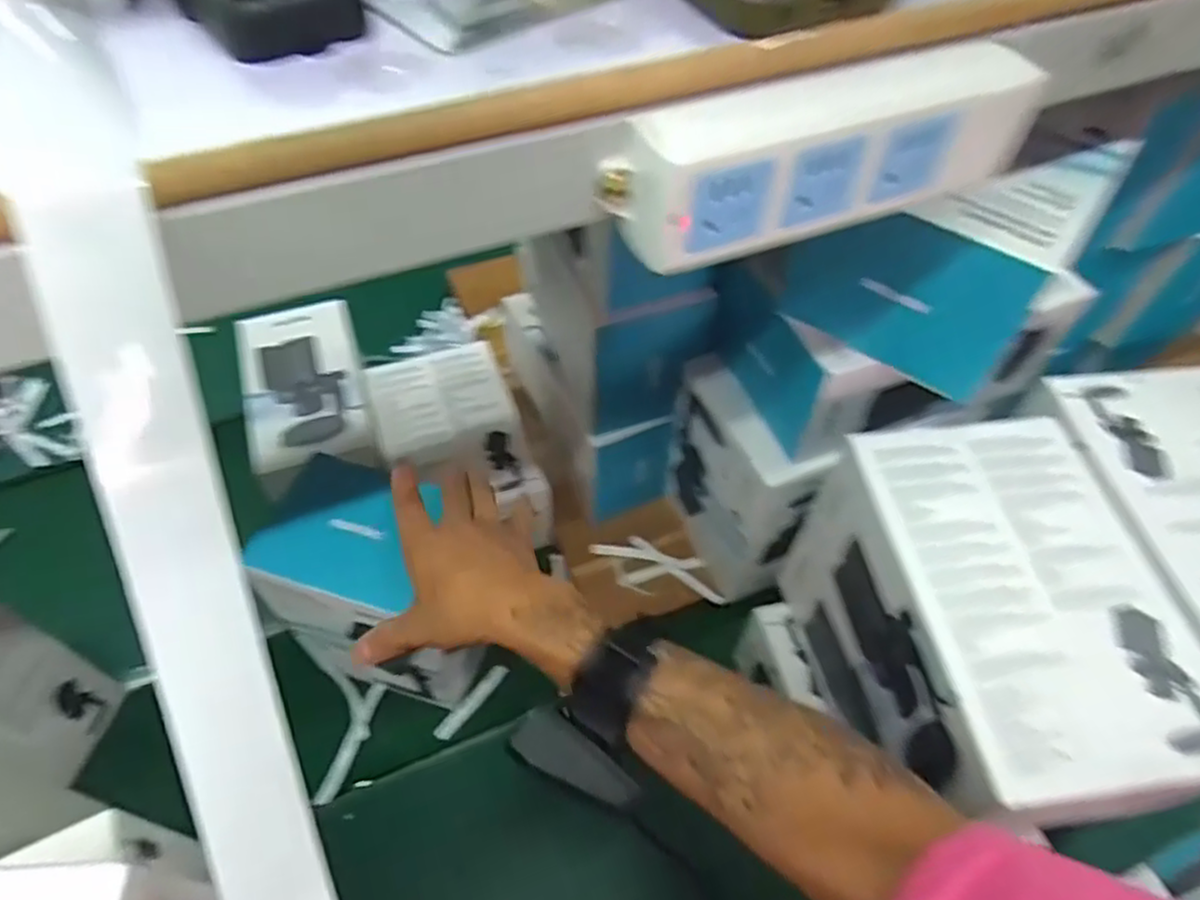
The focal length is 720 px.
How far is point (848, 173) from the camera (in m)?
0.27
